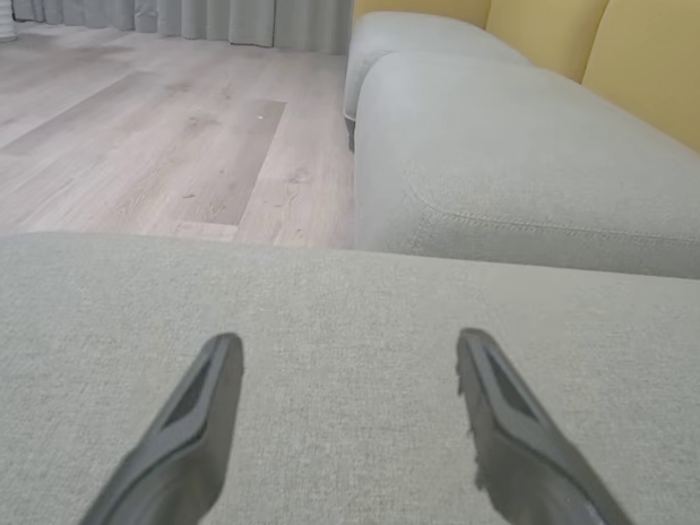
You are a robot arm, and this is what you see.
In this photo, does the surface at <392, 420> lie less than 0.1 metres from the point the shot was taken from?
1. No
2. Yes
1. No

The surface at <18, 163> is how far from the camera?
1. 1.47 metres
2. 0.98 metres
1. 1.47 metres

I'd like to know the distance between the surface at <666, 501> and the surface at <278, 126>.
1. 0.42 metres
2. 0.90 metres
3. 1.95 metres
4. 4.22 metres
3. 1.95 metres

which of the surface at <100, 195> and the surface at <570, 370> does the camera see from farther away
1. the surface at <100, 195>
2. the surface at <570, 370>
1. the surface at <100, 195>

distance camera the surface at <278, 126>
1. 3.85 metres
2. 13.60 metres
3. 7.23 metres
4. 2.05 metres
4. 2.05 metres

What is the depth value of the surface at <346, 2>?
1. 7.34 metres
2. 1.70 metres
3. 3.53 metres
3. 3.53 metres

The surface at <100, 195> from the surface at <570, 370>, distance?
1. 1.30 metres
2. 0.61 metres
1. 1.30 metres

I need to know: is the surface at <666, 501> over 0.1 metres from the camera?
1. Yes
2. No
1. Yes

